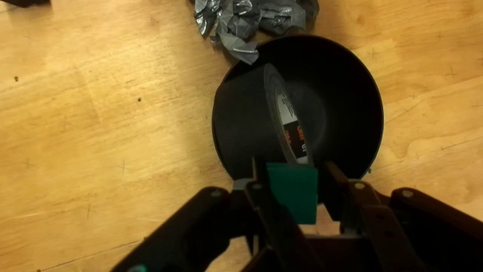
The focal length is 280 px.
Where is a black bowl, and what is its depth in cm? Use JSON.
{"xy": [336, 99], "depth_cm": 33.0}
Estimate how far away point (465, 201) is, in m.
0.361
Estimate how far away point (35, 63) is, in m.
0.326
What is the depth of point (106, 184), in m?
0.337
